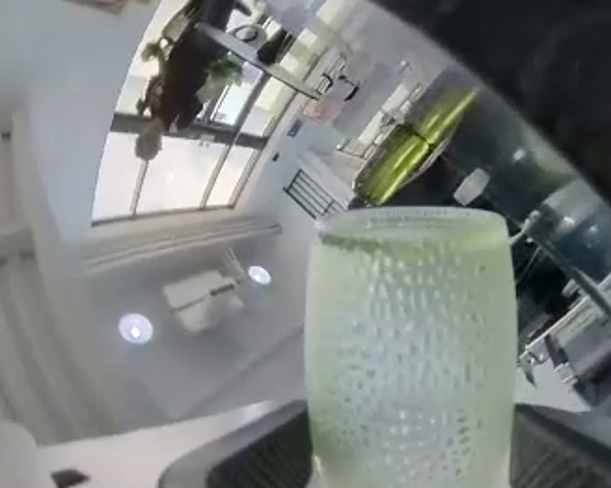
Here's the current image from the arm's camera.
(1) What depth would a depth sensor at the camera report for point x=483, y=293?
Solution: 6.9 cm
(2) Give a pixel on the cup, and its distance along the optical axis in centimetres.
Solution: x=410, y=343, 7.1 cm
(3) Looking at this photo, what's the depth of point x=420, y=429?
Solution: 6.9 cm
